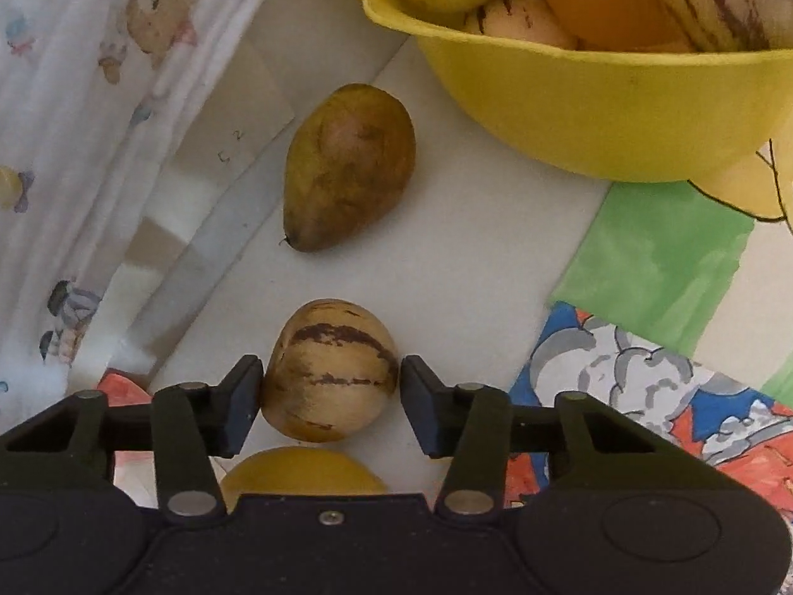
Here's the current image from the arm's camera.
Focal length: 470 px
check: width of the small tan round fruit near (334,366) < 0.02 metres? True or false?
Answer:
false
